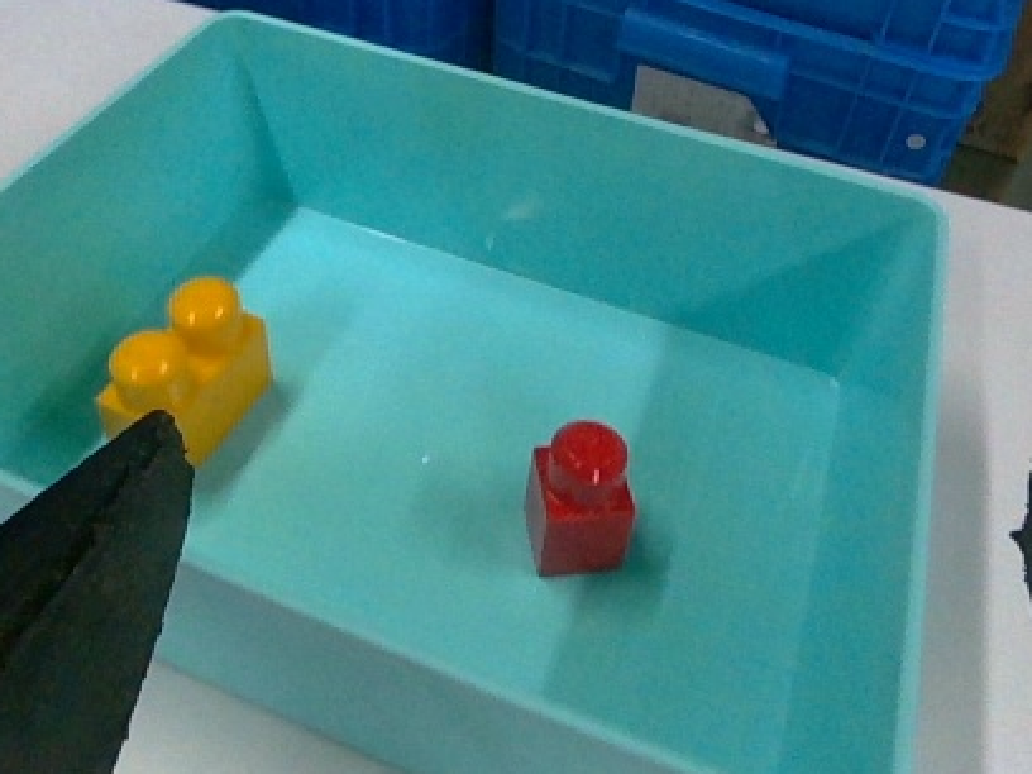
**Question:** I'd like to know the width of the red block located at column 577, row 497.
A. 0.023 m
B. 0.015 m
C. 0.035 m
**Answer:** C.

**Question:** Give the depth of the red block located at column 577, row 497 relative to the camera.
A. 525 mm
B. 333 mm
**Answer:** B.

